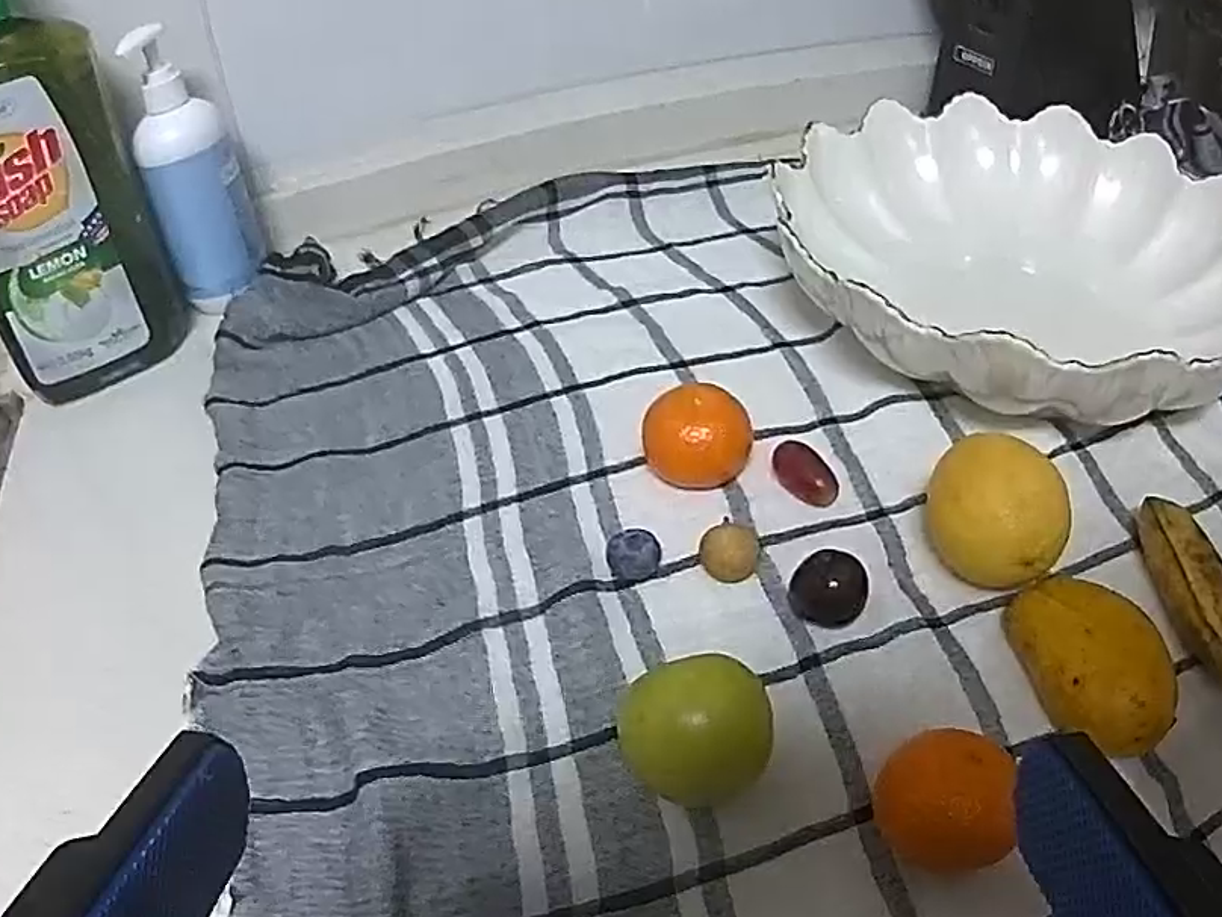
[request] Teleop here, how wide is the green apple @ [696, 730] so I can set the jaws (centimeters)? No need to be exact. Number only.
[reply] 5
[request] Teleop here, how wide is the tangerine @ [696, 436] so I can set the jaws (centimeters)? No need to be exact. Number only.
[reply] 5
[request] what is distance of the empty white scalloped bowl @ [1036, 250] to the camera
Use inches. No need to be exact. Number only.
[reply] 20
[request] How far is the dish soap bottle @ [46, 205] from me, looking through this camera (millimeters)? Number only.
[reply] 417
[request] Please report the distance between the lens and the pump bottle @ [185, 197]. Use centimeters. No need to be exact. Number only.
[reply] 49
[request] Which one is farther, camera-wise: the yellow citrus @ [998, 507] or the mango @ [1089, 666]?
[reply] yellow citrus
